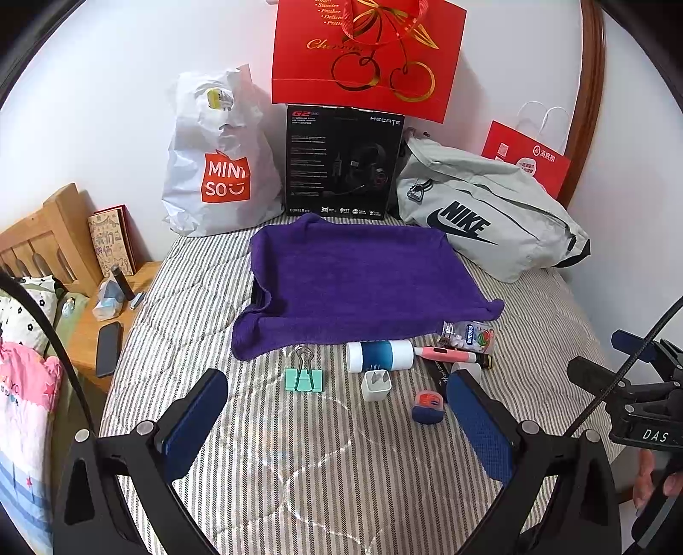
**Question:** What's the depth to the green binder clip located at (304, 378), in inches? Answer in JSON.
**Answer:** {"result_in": 11}

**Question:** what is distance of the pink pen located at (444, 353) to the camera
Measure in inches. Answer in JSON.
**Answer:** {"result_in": 12}

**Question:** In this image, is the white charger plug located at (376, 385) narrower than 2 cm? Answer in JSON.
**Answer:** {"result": false}

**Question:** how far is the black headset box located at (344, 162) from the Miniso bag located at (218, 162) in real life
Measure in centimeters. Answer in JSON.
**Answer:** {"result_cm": 23}

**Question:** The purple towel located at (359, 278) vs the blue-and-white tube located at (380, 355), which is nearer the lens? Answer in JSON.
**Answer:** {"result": "blue-and-white tube"}

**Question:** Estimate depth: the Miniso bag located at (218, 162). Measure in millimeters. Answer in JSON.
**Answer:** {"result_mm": 349}

